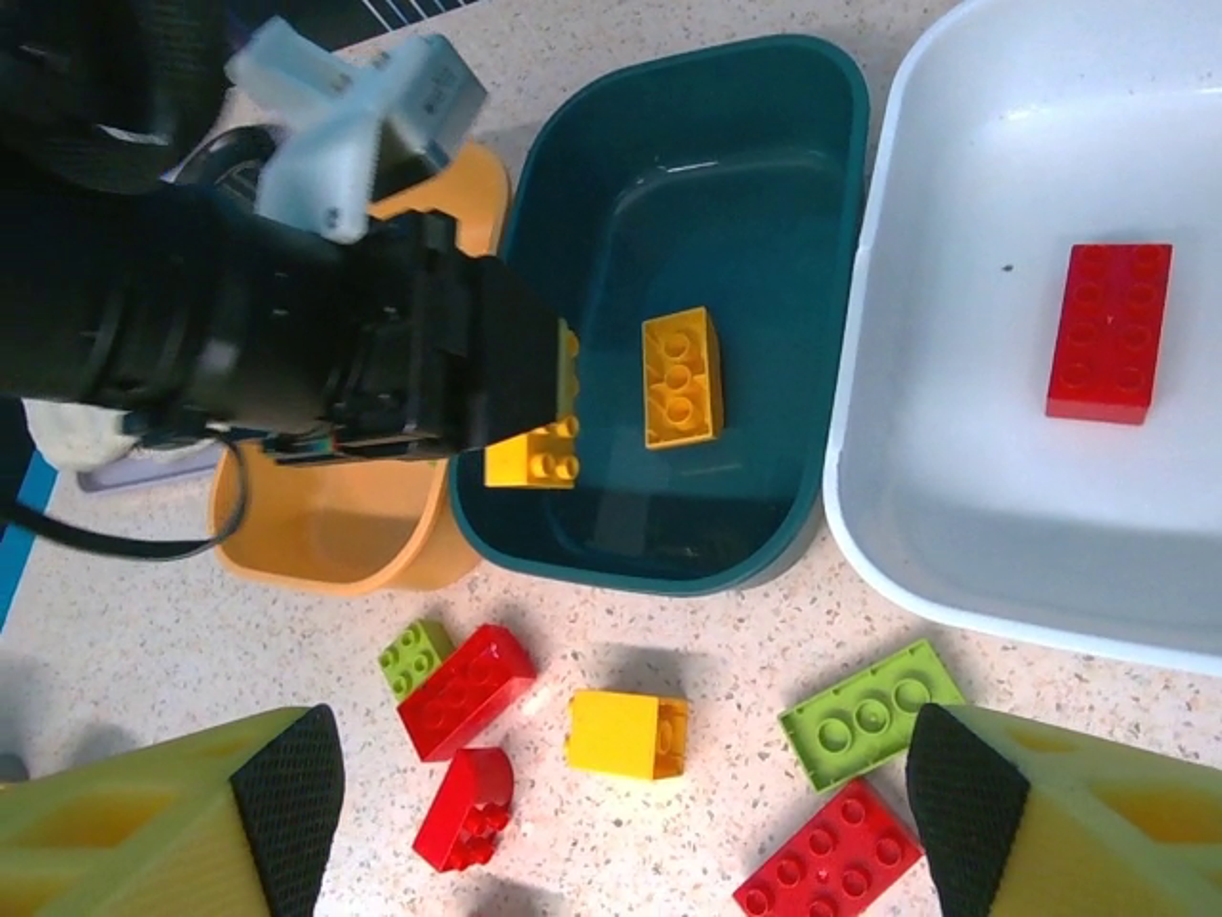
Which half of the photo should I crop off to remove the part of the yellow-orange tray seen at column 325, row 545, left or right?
left

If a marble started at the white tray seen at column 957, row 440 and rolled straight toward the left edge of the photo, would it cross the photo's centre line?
yes

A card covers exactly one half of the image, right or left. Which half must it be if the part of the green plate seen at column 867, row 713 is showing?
left

